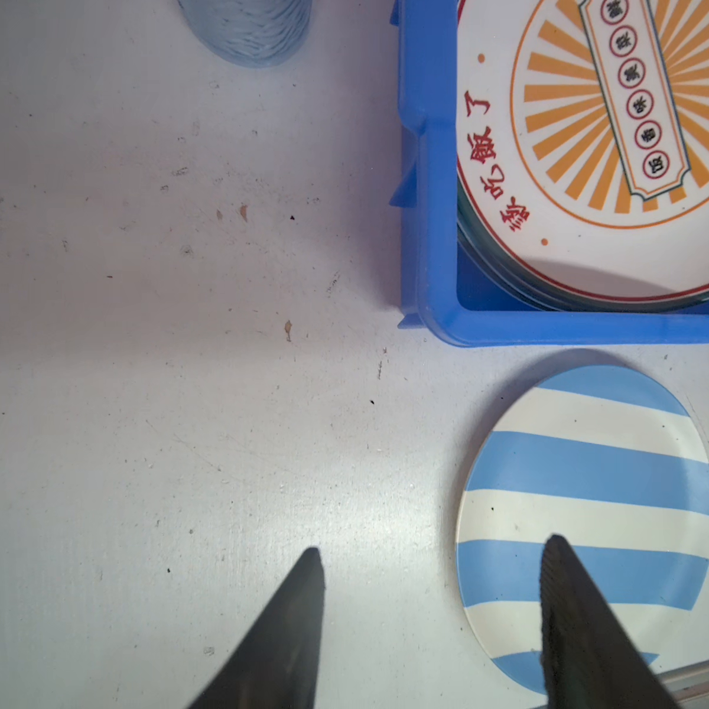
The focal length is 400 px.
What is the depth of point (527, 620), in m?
0.251
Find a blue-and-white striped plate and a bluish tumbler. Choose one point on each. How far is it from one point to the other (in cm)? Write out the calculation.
Blue-and-white striped plate: at (592, 468), depth: about 26.7 cm
Bluish tumbler: at (254, 33), depth: about 19.0 cm
Offset across the image: about 29.3 cm
Depth offset = 26.7 - 19.0 = 7.7 cm
Distance = sqrt(offset across the image^2 + depth offset^2) = sqrt(29.3^2 + 7.7^2) = 30.3 cm
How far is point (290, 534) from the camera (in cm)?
22.2
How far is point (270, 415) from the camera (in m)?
0.219
